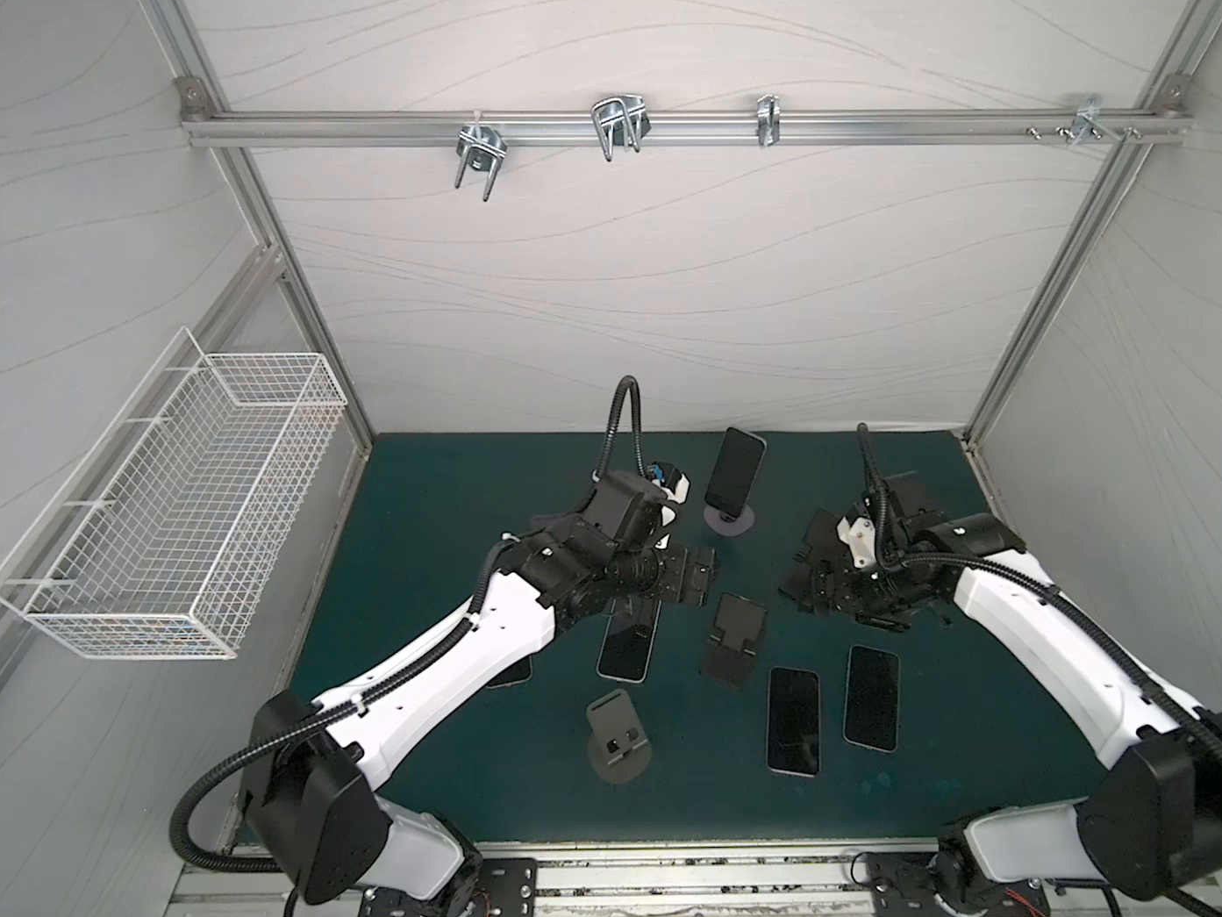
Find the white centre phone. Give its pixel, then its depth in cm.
(611, 660), 93.4 cm
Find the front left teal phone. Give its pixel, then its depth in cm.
(869, 674), 92.2 cm
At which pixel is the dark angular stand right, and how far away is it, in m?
(812, 576), 0.762 m
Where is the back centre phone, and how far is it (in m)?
(740, 456), 1.008 m
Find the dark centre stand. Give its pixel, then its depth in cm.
(732, 645), 91.5 cm
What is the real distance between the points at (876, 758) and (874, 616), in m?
0.25
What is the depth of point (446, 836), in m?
0.64
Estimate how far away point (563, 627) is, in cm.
54.8
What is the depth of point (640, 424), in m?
0.68
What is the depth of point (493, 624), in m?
0.50
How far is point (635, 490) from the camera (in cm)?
58.3
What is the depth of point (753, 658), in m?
0.91
